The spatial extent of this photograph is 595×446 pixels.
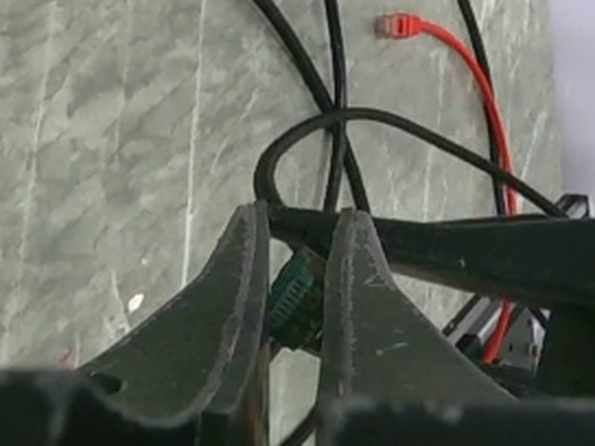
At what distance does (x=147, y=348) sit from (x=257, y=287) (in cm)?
2.1

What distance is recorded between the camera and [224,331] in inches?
3.64

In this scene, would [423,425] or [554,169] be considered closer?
[423,425]

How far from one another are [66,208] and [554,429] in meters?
0.279

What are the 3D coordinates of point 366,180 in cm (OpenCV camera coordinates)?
(3.8, -2.4, 46.3)

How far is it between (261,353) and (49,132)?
0.221m

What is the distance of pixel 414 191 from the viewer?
0.513 metres

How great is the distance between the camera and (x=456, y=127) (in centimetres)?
55.7

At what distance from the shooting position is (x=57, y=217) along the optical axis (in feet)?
0.966

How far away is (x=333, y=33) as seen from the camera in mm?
415

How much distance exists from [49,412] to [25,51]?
261 millimetres

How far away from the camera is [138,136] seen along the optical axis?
0.323 meters

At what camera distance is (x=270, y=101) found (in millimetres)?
387

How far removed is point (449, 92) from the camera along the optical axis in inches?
21.54

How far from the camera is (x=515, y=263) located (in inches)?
5.99

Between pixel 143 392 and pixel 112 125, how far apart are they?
0.247 m

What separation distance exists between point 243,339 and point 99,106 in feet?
0.757

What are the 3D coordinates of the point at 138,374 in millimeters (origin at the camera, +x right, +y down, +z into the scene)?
(-14, 13, 80)

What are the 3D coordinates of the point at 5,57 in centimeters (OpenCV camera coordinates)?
(-9.2, -5.2, 27.2)

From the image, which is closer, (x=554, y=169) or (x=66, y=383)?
(x=66, y=383)
